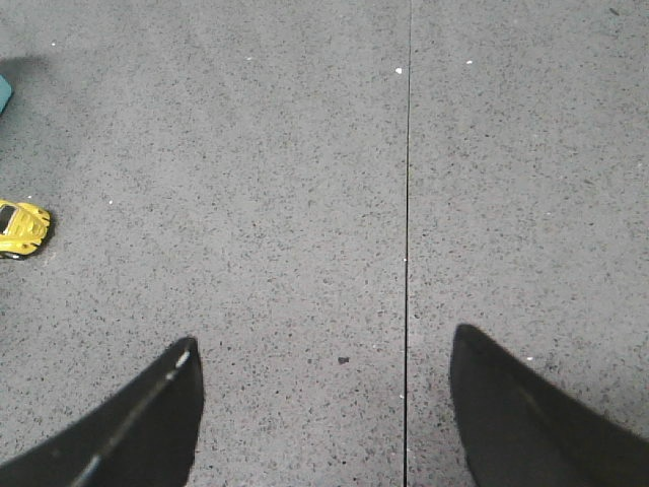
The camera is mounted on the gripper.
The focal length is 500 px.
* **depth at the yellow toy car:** 0.41 metres
